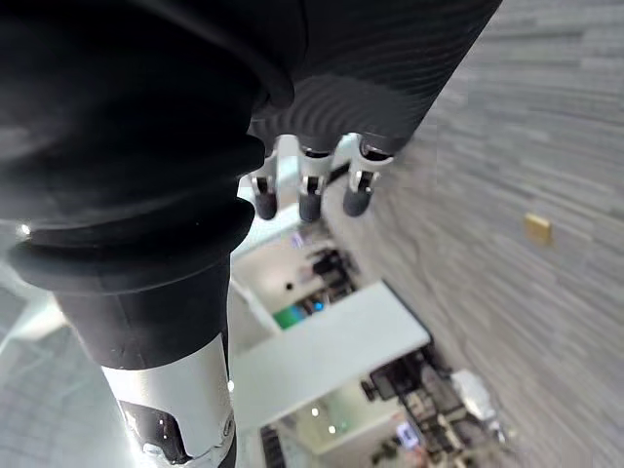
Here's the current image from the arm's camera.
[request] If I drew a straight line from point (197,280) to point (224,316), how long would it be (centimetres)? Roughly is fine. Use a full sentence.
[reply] The Euclidean distance from point (197,280) to point (224,316) measures 2 cm.
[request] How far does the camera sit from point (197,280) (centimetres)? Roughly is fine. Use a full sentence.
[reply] Seen from the camera, point (197,280) lies at a depth of 6 cm.
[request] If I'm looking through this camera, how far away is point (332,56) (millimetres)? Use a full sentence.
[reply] In this image, the depth of point (332,56) is roughly 65 mm.
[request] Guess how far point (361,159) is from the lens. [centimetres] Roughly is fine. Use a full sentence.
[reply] The depth of point (361,159) is 14 cm.
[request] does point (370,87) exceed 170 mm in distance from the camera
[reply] Nope.
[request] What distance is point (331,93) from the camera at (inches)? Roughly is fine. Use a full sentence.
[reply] Looking through the camera, point (331,93) is about 3 in away.
